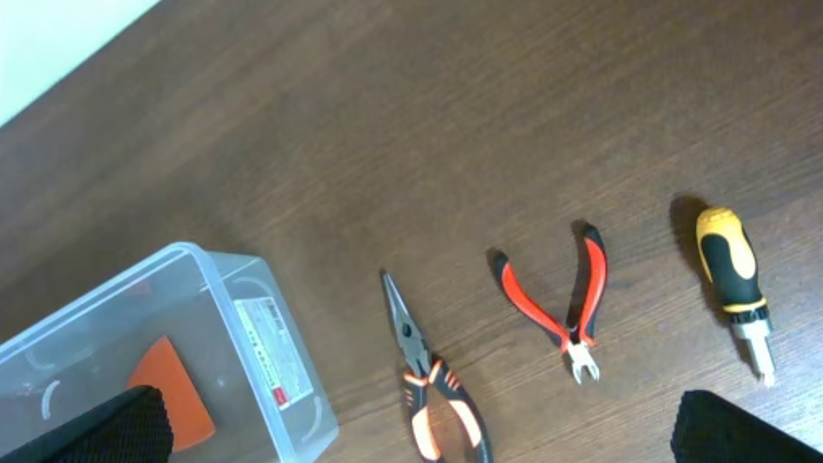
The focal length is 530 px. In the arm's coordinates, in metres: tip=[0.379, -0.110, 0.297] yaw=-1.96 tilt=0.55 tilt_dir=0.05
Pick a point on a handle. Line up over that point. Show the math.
Handle: pixel (525, 304)
Where the gripper would land: (524, 297)
Gap right in the picture ~ 0.000 m
Gap up in the picture ~ -0.005 m
Picture right, in the arm's axes = (cos(yaw), sin(yaw)) = (cos(-1.96), sin(-1.96)) = (-0.379, -0.925)
Picture up, in the arm's axes = (-sin(yaw), cos(yaw)) = (0.925, -0.379)
Move = gap right * picture right + gap up * picture up = 0.000 * (-0.379, -0.925) + (-0.005) * (0.925, -0.379) = (-0.005, 0.002) m
New position = tip + move = (0.379, -0.110) + (-0.005, 0.002) = (0.374, -0.108) m
Distance to move = sqrt((-0.005)**2 + 0.002**2) = 0.005 m
Lined up before moving (within 0.02 m)? 0.005 < 0.02, so yes
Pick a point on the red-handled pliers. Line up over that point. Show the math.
Red-handled pliers: pixel (572, 337)
Where the gripper would land: (524, 297)
Gap right in the picture ~ 0.033 m
Gap up in the picture ~ -0.028 m
Picture right, in the arm's axes = (cos(yaw), sin(yaw)) = (cos(-1.96), sin(-1.96)) = (-0.379, -0.925)
Picture up, in the arm's axes = (-sin(yaw), cos(yaw)) = (0.925, -0.379)
Move = gap right * picture right + gap up * picture up = 0.033 * (-0.379, -0.925) + (-0.028) * (0.925, -0.379) = (-0.038, -0.020) m
New position = tip + move = (0.379, -0.110) + (-0.038, -0.020) = (0.341, -0.130) m
Distance to move = sqrt((-0.038)**2 + (-0.020)**2) = 0.043 m
Lined up before moving (within 0.02 m)? 0.043 >= 0.02, so no
